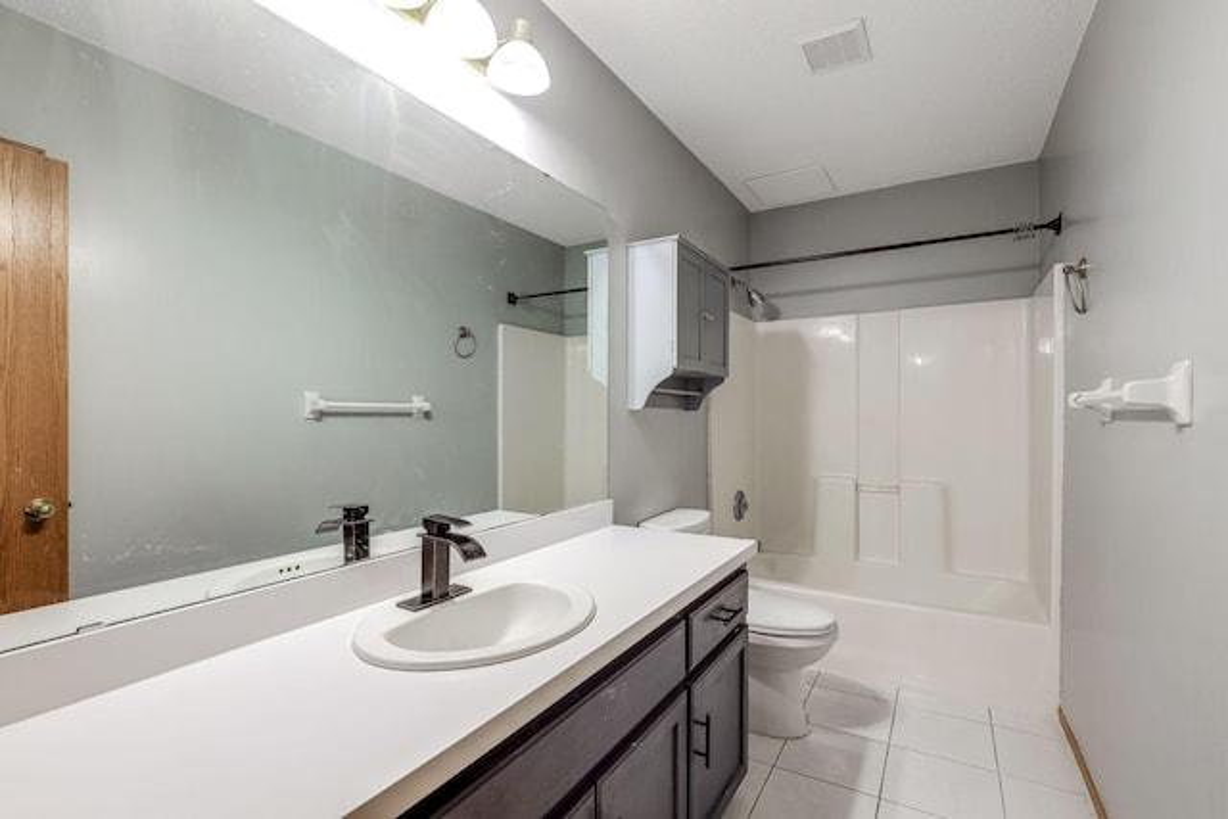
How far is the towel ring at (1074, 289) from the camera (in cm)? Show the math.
Opposite edges: (1081, 257), (1081, 314)
Real span ≈ 19.7 cm
Span in the image = 314 - 257 = 57 px
Focal length ≈ 570 px
Depth = focal length × real span / span in the image = 570 × 19.7 / 57 = 197.0 cm
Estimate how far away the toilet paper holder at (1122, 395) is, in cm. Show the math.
Opposite edges: (1067, 396), (1193, 396)
Real span ≈ 25.3 cm
Span in the image = 1193 - 1067 = 126 px
Depth = focal length × real span / span in the image = 570 × 25.3 / 126 = 114.5 cm
